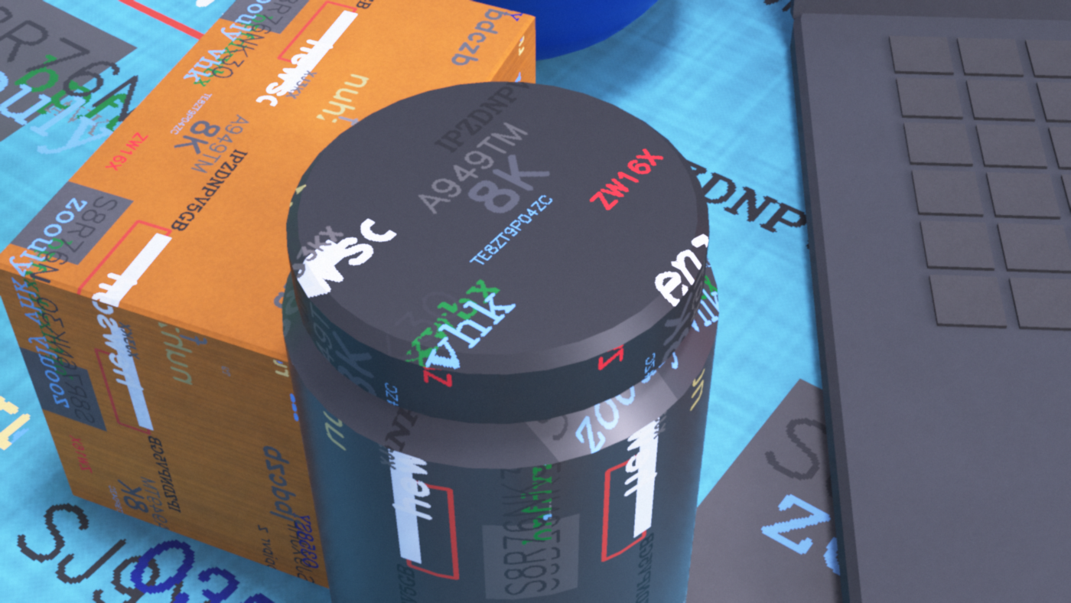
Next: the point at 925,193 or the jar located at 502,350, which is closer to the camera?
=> The jar located at 502,350
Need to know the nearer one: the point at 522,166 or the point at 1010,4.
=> The point at 522,166
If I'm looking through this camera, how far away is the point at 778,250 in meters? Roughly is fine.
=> 0.40 m
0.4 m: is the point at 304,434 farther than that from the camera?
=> No
